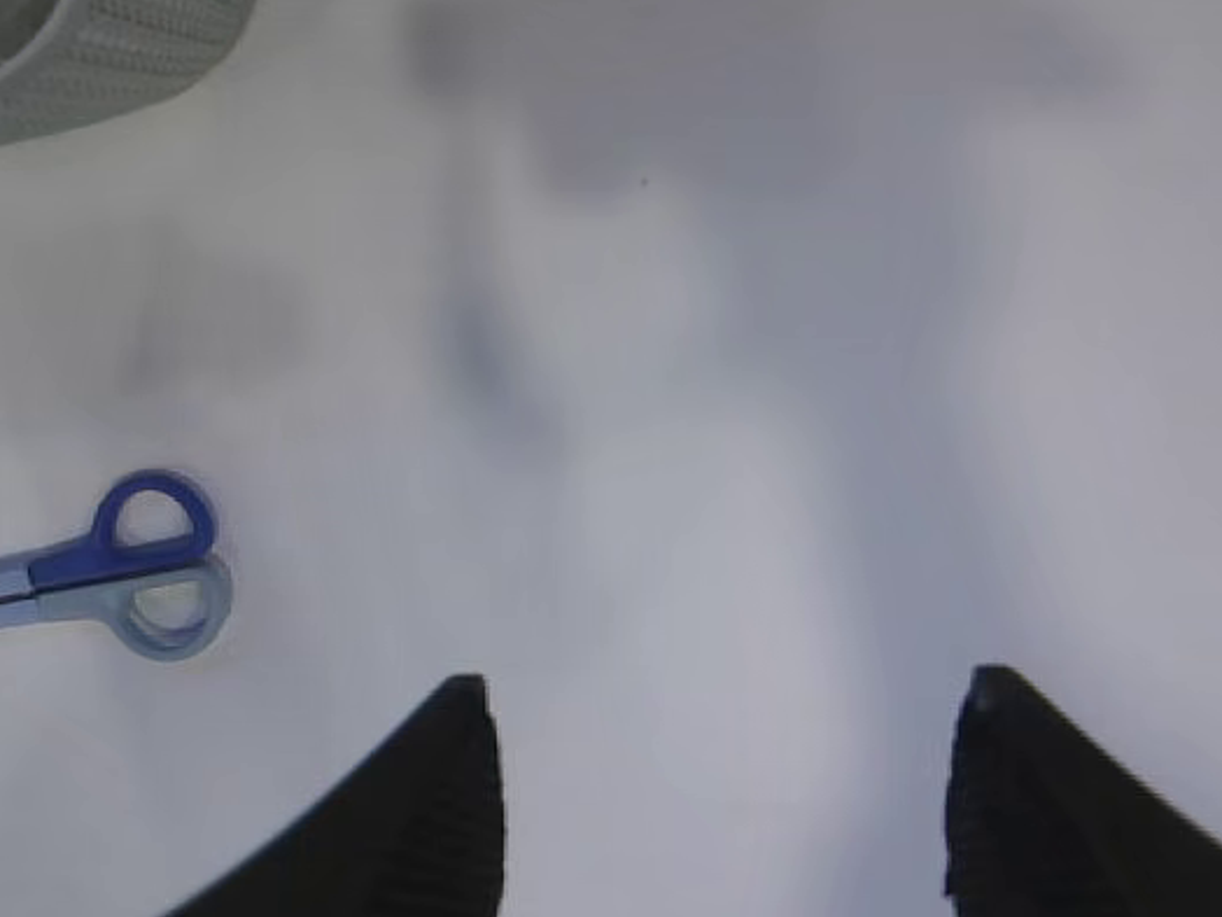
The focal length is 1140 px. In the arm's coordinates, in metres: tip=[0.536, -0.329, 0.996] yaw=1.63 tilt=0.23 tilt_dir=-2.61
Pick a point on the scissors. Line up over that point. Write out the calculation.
Scissors: pixel (101, 577)
Where the gripper would land: (780, 398)
Offset right in the image ≈ -0.190 m
Offset up in the image ≈ -0.052 m
Image right, in the arm's axes = (cos(yaw), sin(yaw)) = (cos(1.63), sin(1.63)) = (-0.059, 0.998)
Image up, in the arm's axes = (-sin(yaw), cos(yaw)) = (-0.998, -0.059)
Move = offset right · image right + offset up · image up = -0.190 · (-0.059, 0.998) + (-0.052) · (-0.998, -0.059) = (0.063, -0.187) m
New position = tip + move = (0.536, -0.329) + (0.063, -0.187) = (0.599, -0.516) m
Distance to move = √(0.063² + (-0.187)²) = 0.197 m
Lined up before moving (within 0.02 m)? 0.197 ≥ 0.02, so no
